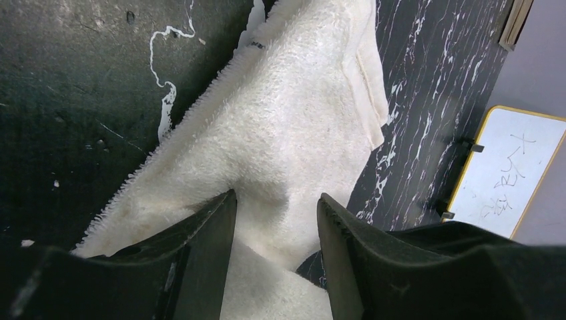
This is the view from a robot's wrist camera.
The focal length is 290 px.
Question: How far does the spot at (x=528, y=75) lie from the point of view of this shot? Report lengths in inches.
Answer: The camera is 25.2 in from the spot at (x=528, y=75).

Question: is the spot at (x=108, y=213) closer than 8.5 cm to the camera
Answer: No

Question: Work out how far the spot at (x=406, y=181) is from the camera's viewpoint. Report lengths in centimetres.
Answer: Its depth is about 39.2 cm.

